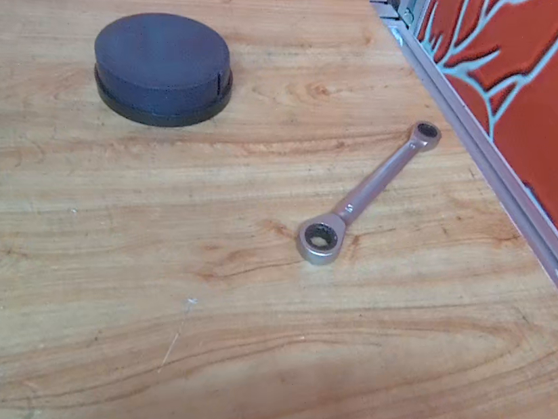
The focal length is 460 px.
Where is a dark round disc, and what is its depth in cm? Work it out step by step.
Pixel: (164, 76)
Edges: (95, 69), (230, 69)
Span in pixels = 230 - 95 = 135 px
Real span: about 7.6 cm
Depth = focal length * real span / span in pixels = 460 * 7.6 / 135 = 25.9 cm
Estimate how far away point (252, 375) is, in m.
0.185
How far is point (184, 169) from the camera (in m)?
0.250
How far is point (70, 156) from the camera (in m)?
0.240
